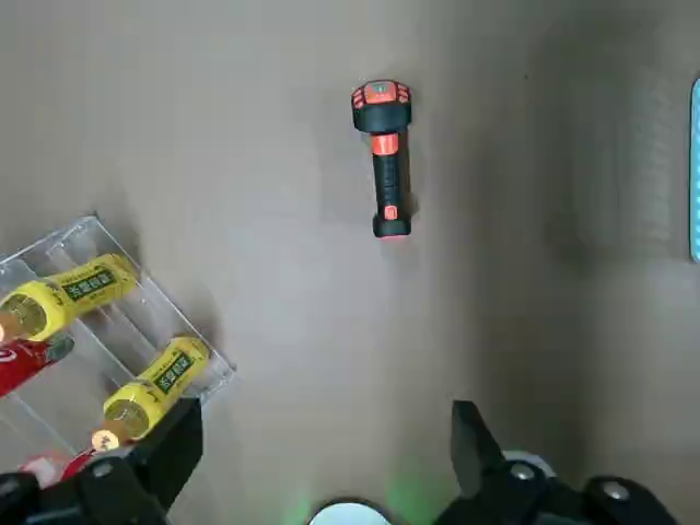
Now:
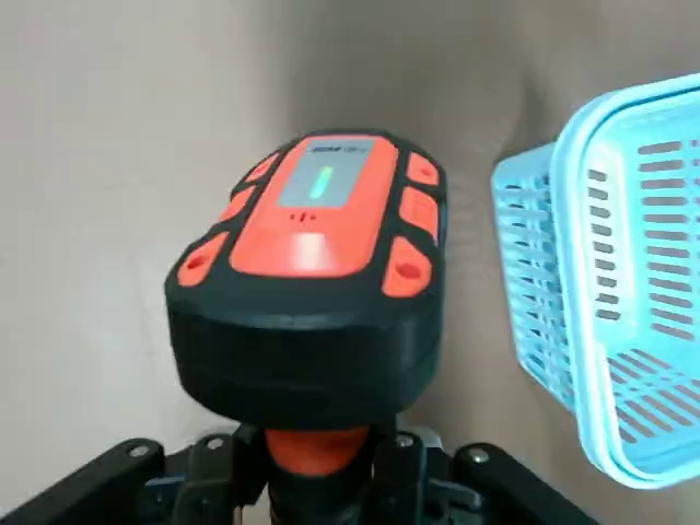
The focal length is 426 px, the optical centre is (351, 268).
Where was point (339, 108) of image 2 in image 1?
[567, 22]
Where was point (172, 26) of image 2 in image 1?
out of view
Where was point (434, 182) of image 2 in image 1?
on the gripper
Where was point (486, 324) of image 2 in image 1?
[666, 219]
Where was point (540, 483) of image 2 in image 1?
on the gripper
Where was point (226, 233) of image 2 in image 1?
on the gripper
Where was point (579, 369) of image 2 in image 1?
out of view
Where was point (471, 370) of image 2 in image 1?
[646, 258]
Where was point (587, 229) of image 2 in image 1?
out of view
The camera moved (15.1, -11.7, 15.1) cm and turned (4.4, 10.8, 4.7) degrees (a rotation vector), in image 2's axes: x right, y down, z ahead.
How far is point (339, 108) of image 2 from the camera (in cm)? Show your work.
Match in image 1: (567, 22)
Lens distortion: small
Corrected for the turn = (567, 22) rotated by (-4.4, -10.8, -4.7) degrees = (451, 66)
Shift in x = 451 − 339 = 112 px
Pixels from centre = 451 − 351 = 100 px
Depth = (focal length × move right − pixels from centre × move ahead) ÷ shift = (426 × 15.1 − 100 × 15.1) ÷ 112 = (6432.6 − 1510) ÷ 112 = 4922.6 ÷ 112 = 44.0 cm
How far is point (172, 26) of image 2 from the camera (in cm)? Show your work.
Match in image 1: out of view, so can't triangulate
Depth ≈ 39.5 cm
